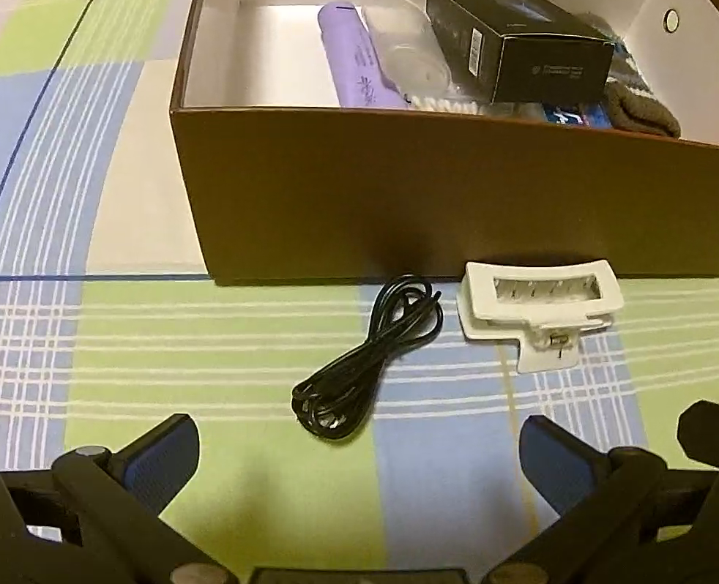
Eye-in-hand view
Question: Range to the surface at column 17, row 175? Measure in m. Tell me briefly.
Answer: The surface at column 17, row 175 sits about 0.286 m away.

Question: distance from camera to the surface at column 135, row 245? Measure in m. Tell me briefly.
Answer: Somewhere near 0.276 m.

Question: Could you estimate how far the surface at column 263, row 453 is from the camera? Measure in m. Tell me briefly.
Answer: It's about 0.236 m away.

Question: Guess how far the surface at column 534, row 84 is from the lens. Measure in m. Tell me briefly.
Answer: Approximately 0.288 m.

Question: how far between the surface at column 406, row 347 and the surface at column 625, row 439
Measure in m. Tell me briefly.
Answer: About 0.128 m apart.

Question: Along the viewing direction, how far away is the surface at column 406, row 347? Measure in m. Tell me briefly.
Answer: It's 0.268 m away.

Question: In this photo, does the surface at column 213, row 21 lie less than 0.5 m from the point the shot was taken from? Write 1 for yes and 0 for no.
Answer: 1

